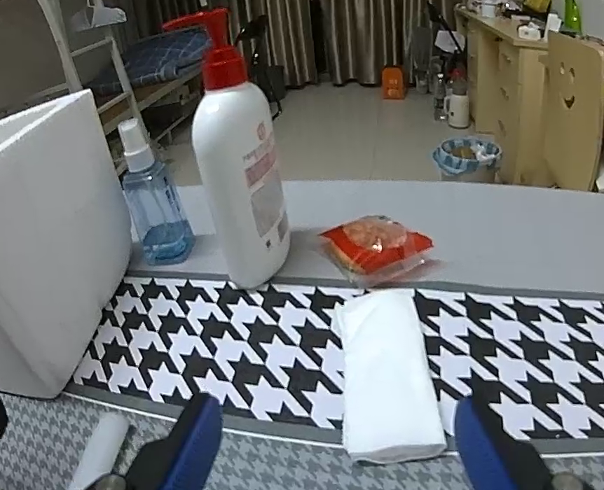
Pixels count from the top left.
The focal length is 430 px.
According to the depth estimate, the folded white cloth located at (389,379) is 0.22 m from the camera.
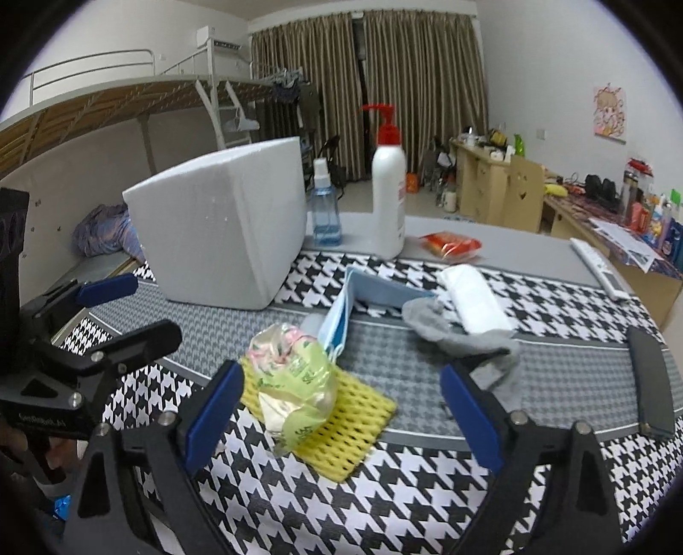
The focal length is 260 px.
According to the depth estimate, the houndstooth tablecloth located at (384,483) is 0.13 m from the camera.
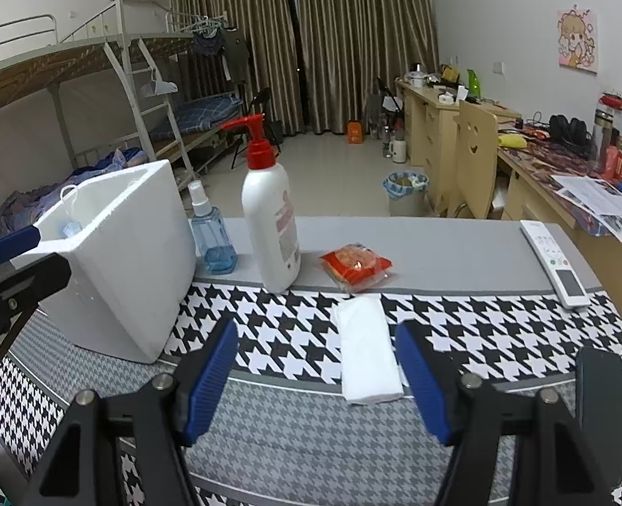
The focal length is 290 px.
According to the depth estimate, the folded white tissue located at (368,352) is 0.25 m from the camera.
